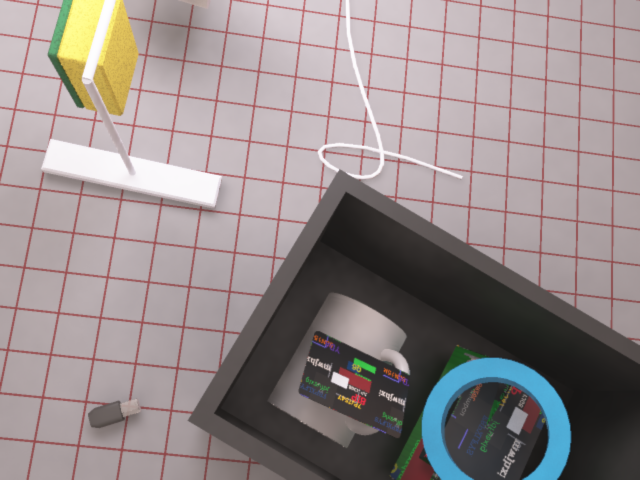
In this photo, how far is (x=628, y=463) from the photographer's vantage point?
0.506 meters

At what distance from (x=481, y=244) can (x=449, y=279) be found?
0.141 metres

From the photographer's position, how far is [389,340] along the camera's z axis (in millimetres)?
575

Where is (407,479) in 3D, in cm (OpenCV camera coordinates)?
(7.0, 19.2, 56.1)

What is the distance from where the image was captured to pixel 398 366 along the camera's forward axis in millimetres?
553

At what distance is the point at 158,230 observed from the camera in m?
0.646

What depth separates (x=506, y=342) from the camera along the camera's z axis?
2.058 ft

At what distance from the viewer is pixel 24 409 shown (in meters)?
0.600

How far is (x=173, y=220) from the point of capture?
0.649m

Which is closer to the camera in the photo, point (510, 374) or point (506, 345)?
point (510, 374)

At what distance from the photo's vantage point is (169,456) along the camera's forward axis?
0.605 meters

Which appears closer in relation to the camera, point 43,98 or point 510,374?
point 510,374

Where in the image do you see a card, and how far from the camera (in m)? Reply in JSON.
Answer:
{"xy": [355, 384], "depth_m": 0.521}

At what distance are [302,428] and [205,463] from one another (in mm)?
89

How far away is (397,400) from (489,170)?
27.4 cm

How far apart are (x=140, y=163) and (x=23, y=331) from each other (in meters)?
0.181

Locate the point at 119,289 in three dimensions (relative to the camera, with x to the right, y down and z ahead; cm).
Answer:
(-18.1, 4.5, 63.0)

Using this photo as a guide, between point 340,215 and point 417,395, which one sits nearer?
point 340,215

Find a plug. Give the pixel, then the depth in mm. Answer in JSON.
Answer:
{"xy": [112, 413], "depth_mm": 596}
